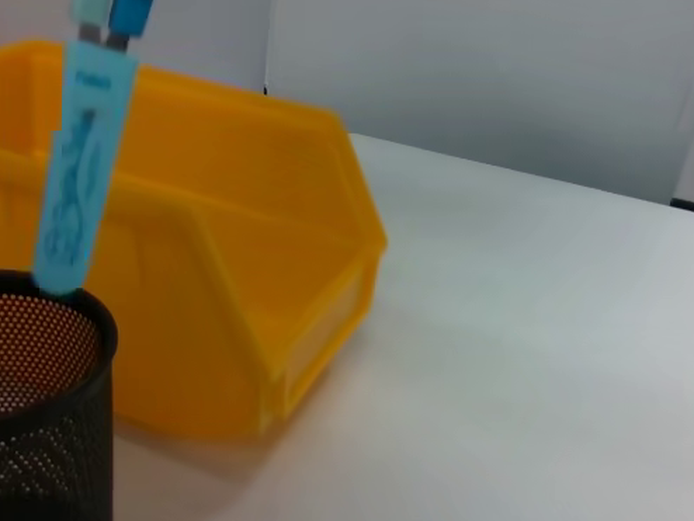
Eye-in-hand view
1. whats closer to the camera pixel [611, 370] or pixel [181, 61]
pixel [611, 370]
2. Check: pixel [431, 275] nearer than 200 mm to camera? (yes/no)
no
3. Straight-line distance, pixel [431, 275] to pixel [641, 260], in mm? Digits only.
161
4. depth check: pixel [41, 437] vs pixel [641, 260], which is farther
pixel [641, 260]
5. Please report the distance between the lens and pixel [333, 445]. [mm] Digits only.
384
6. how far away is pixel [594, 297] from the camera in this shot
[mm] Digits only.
547
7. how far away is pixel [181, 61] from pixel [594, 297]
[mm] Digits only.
354
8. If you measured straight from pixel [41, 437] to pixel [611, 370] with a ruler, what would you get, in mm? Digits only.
333
